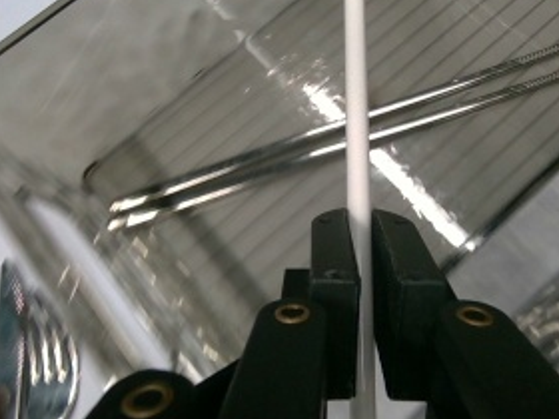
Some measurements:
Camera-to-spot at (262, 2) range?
21.7 cm.
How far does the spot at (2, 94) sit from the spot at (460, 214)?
18.6 cm.
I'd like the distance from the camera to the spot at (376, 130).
20.0 cm.
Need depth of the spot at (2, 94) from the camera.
16.9 cm.
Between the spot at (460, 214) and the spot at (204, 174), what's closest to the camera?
The spot at (460, 214).
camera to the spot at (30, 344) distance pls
20.7 cm.
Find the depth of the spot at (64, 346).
20.4 cm.
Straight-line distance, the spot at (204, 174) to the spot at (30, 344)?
11.0 cm.
